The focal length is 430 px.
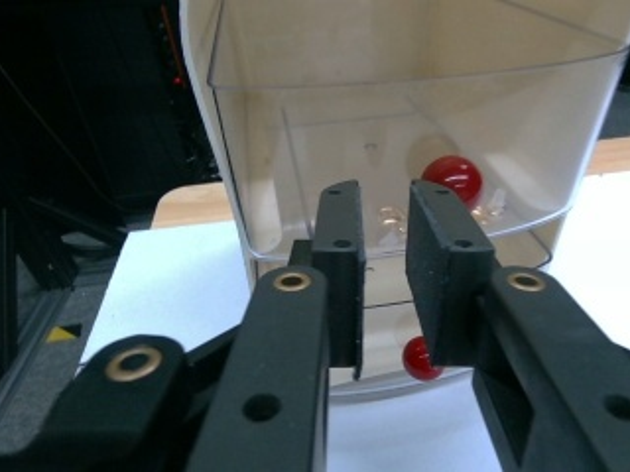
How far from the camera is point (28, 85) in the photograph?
114.1cm

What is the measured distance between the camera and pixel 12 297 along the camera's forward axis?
1.173 metres

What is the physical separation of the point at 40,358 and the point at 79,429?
1.288m

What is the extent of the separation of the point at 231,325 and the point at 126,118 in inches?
50.89

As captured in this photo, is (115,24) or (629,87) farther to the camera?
(629,87)

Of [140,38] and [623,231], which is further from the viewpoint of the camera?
[140,38]

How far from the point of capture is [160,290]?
0.977 ft

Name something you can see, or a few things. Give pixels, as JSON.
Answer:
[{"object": "top drawer", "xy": [410, 126]}, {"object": "red knob", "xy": [451, 177]}]

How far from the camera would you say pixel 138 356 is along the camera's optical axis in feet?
0.210

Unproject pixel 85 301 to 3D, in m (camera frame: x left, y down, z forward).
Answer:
(0.649, 0.188, 1.277)

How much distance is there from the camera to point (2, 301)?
114.5cm

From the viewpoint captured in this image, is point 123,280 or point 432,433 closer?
point 432,433

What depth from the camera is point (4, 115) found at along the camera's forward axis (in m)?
1.139

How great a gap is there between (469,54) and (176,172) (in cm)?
142.6

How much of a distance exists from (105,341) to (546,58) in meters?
0.272

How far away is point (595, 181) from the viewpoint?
13.96 inches

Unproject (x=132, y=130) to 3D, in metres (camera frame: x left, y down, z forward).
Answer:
(0.567, -0.331, 1.397)

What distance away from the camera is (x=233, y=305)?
27.9 centimetres
